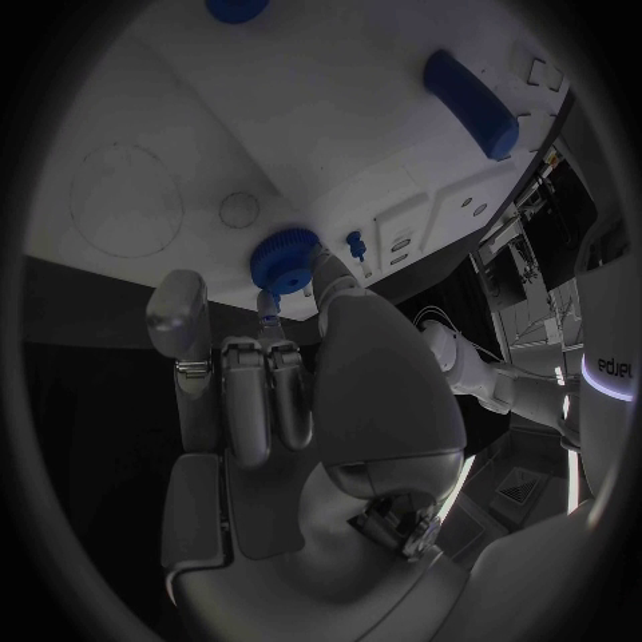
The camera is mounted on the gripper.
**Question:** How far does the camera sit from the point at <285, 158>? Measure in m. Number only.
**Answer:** 0.061

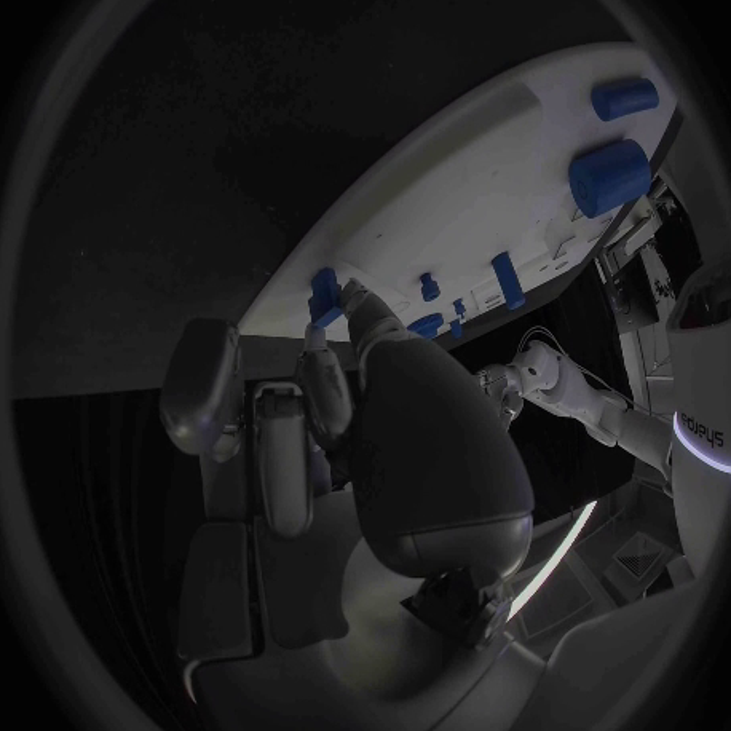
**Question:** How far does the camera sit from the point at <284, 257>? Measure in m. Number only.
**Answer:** 0.118

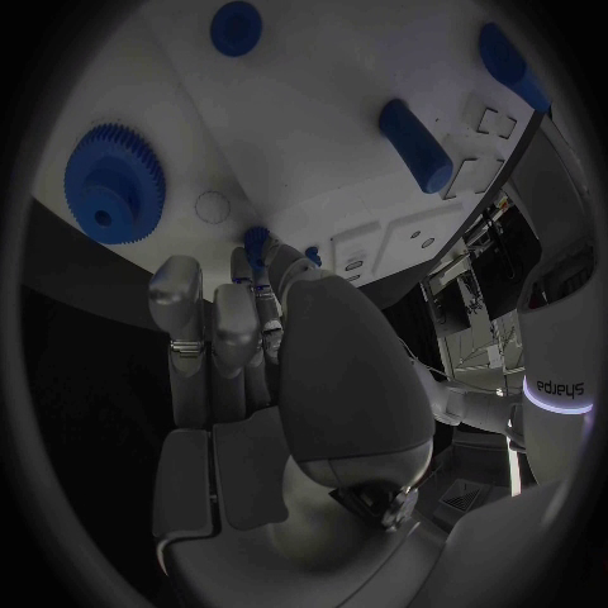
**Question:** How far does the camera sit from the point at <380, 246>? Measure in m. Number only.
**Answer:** 0.194

